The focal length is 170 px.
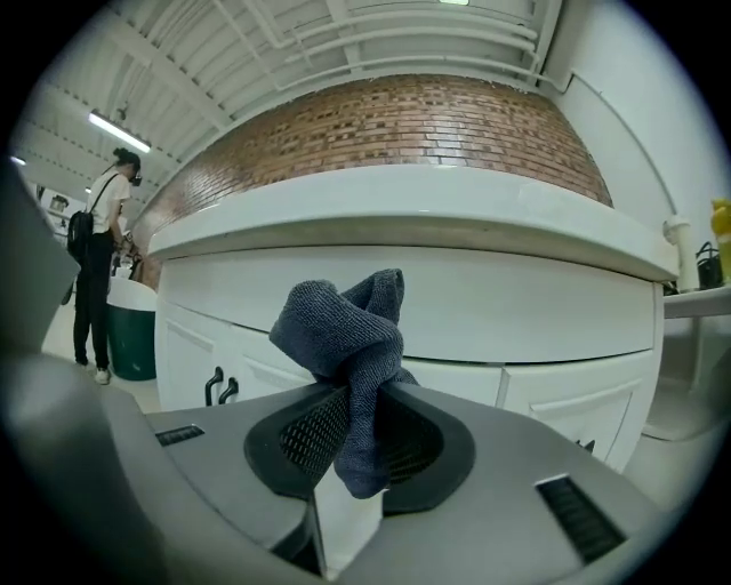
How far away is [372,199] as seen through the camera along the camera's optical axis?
0.377 feet

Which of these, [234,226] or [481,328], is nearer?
[481,328]

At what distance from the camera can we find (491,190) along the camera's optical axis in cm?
9.5

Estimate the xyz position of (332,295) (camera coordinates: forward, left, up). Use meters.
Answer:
(0.084, 0.016, -0.002)

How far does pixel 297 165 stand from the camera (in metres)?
0.869

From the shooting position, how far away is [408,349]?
13.2 centimetres

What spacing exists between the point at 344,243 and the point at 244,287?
134mm

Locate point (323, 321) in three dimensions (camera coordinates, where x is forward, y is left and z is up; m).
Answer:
(0.081, 0.020, -0.015)

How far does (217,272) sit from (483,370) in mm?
332

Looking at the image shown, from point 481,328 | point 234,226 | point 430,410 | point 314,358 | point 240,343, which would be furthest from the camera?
point 240,343

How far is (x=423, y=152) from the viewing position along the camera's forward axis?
2.306ft

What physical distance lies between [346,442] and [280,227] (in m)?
0.174

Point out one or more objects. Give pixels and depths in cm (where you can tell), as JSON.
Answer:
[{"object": "cloth", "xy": [348, 342], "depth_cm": 8.4}, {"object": "person", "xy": [99, 274]}]

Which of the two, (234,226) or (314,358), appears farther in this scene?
(234,226)

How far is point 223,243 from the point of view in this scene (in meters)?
0.182

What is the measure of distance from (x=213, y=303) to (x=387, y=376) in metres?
0.254

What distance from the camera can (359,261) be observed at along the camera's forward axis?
0.501 ft

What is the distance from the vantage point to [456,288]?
0.130m
